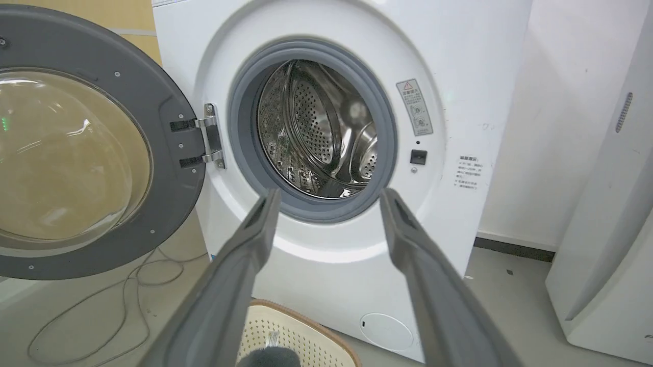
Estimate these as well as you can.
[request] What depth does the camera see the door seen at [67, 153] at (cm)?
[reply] 35.3 cm, roughly.
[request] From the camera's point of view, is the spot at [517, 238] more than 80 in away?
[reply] no
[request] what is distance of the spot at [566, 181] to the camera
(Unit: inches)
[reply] I'd say 28.4 in.
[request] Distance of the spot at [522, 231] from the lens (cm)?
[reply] It's roughly 82.6 cm from the lens.
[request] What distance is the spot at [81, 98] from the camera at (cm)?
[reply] The camera is 36.5 cm from the spot at [81, 98].
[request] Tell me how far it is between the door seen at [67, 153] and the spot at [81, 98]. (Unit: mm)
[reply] Close to 87 mm.
